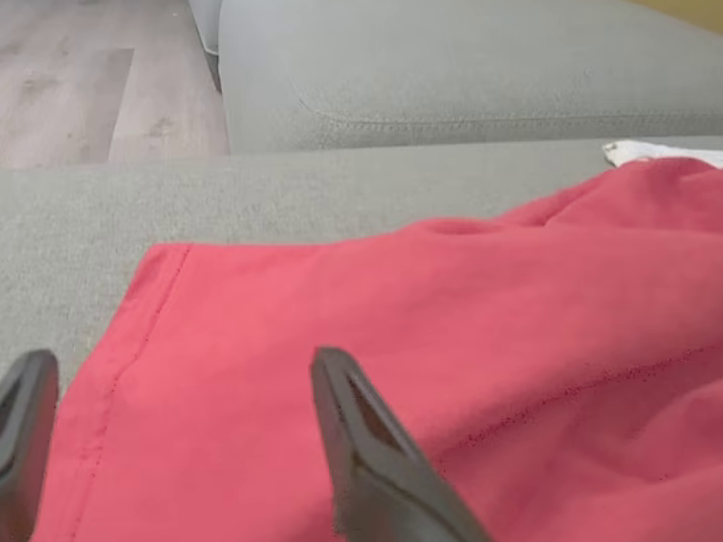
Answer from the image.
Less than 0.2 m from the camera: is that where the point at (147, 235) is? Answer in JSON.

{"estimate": false}

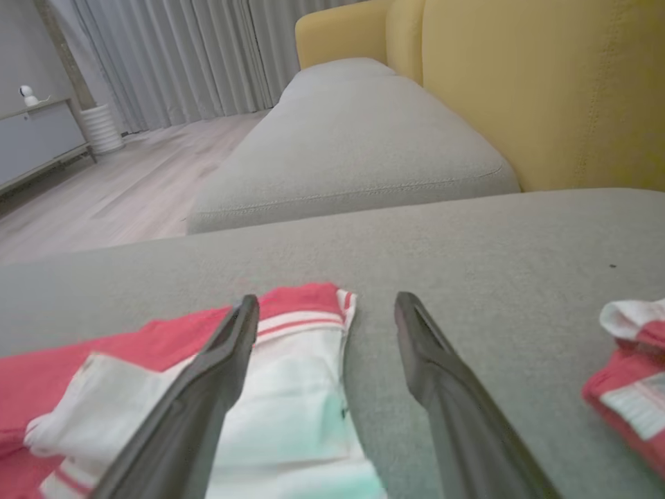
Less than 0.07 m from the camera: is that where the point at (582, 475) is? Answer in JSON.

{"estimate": false}

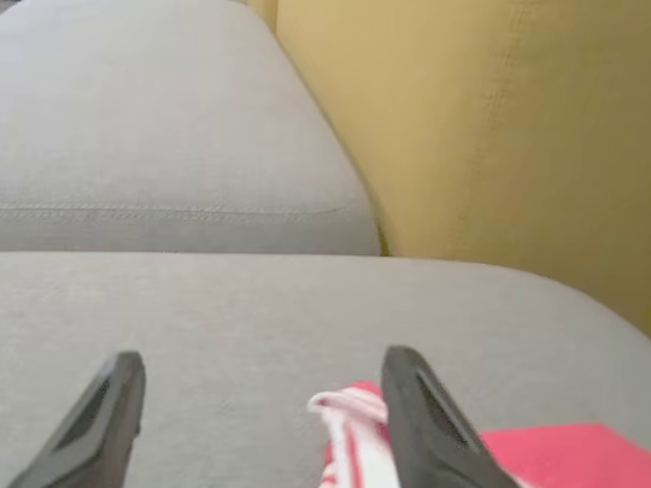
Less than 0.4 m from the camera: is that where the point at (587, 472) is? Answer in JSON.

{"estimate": true}

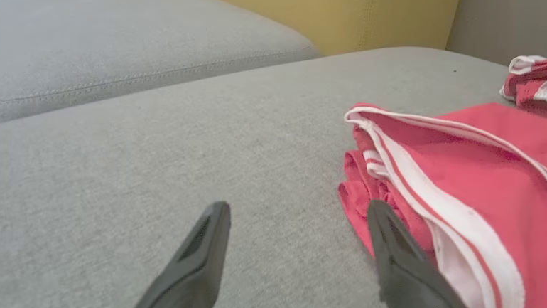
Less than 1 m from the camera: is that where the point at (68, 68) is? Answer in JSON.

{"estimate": true}

